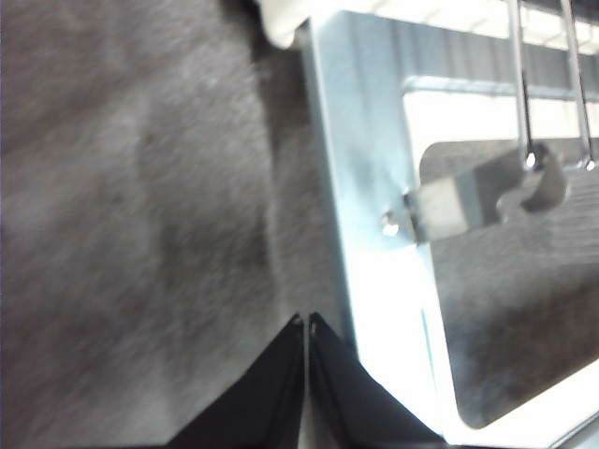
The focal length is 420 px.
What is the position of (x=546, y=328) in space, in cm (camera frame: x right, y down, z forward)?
(11.9, 5.2, 21.3)

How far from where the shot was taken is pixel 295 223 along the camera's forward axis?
0.146 metres

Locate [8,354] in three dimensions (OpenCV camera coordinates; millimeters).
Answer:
(-72, 31, 102)

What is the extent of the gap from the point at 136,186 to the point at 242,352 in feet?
0.194

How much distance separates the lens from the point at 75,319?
11.0 cm

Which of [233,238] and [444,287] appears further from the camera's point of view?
[444,287]

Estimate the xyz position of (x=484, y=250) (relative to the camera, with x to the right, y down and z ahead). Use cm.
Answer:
(8.1, 1.2, 19.5)

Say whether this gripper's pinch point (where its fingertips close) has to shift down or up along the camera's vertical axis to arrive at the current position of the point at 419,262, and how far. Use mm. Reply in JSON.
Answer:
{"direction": "up", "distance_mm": 19}

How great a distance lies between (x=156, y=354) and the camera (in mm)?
119

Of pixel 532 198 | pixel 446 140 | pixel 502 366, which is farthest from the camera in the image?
pixel 502 366

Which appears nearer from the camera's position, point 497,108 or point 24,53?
point 24,53

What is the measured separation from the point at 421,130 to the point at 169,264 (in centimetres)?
10.3

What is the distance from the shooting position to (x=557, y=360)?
0.215 metres

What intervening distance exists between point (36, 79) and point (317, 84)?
74 millimetres

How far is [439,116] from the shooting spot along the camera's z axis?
0.548ft

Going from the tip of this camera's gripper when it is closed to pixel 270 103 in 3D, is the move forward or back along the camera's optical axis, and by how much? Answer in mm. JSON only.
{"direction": "forward", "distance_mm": 23}

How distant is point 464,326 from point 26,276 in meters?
0.161

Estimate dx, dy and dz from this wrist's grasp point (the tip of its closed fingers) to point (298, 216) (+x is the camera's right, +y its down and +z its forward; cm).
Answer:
(-0.4, -3.3, 2.4)

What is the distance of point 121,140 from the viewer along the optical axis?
0.121 meters

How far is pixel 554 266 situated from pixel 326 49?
0.180 meters

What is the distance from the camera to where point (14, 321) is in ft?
0.340

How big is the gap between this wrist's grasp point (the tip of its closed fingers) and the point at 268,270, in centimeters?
2.6

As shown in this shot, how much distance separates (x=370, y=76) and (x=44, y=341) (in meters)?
0.110

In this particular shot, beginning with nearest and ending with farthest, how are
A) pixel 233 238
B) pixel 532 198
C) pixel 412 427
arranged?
pixel 412 427 < pixel 532 198 < pixel 233 238

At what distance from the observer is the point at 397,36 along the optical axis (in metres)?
0.128

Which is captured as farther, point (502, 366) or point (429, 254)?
point (502, 366)

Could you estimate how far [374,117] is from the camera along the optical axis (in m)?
0.118
